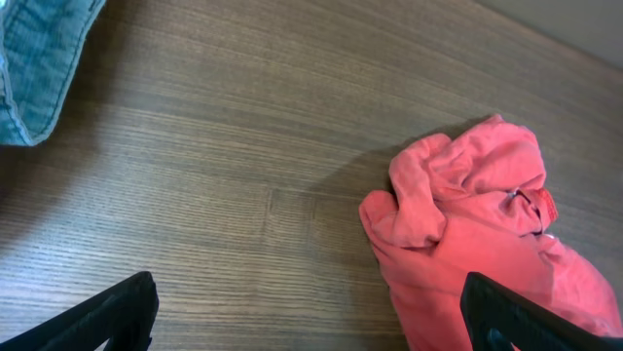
Query: The red cloth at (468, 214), relative to the gripper: left side or right side?
Result: right
Query: In the direction the gripper is pointing, how far off is the red cloth? Round it. Write numbers in words.
Result: thirteen centimetres
